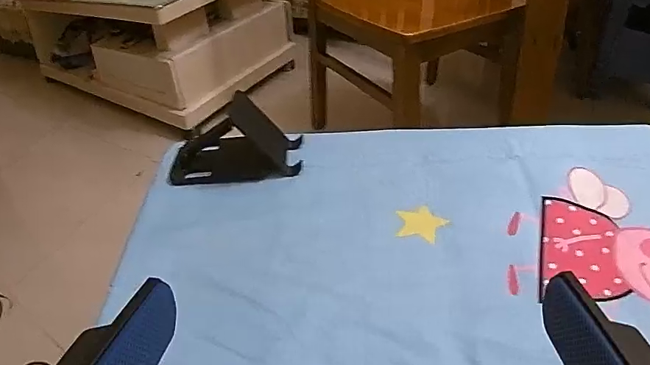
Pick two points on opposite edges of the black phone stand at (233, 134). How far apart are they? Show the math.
Real size ≈ 9.1 cm
Edge pixels: (232, 97), (236, 183)
Size in the image = sqrt((236 - 232)^2 + (183 - 97)^2) = 86 px
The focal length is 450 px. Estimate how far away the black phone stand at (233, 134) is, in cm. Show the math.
Distance from the camera = focal length * real size / size in the image = 450 * 9.1 / 86 = 47.6 cm
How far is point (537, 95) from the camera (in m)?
1.021
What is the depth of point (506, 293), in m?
0.342
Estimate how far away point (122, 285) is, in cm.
35.5
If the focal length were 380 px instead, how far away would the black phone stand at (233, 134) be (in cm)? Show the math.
Distance from the camera = focal length * real size / size in the image = 380 * 9.1 / 86 = 40.2 cm
